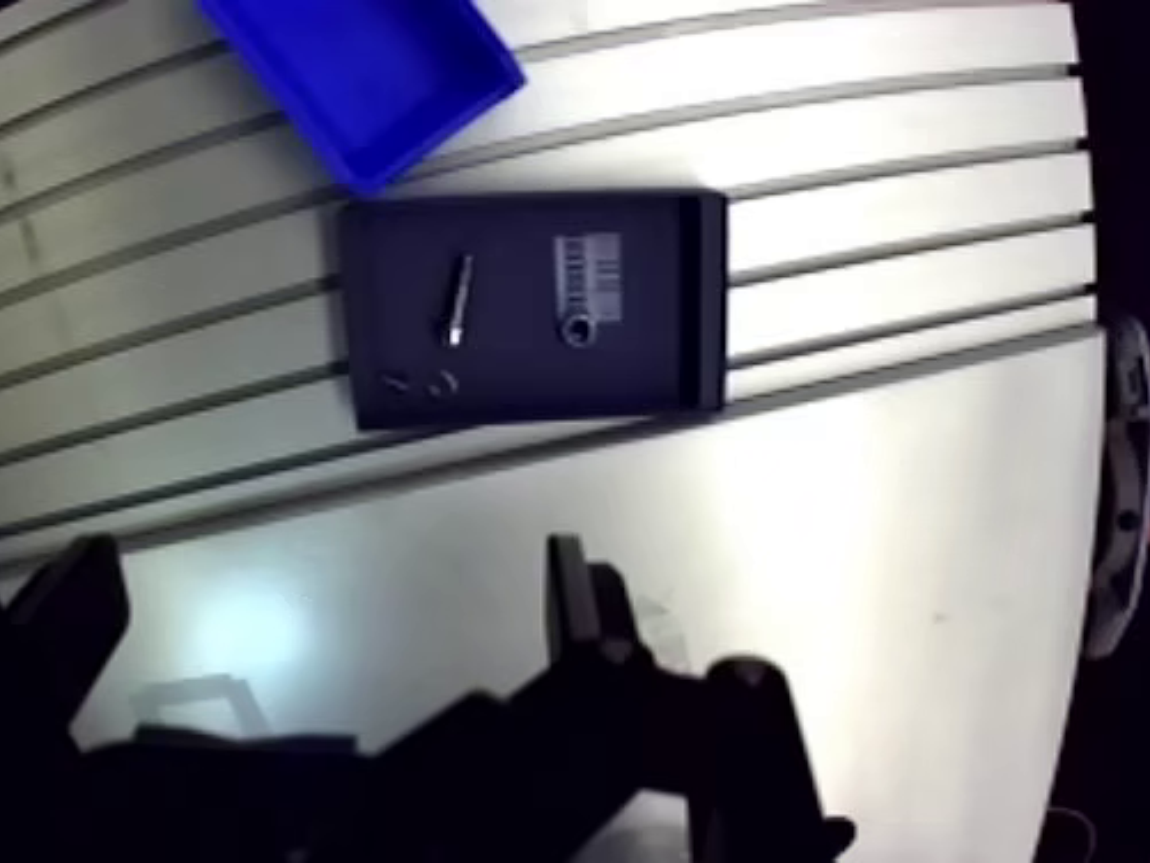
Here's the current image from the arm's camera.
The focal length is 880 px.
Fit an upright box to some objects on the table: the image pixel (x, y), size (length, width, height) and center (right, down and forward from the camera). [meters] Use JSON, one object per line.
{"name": "black tray", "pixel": [499, 308], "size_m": [0.207, 0.129, 0.024], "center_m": [-0.022, -0.066, 0.484]}

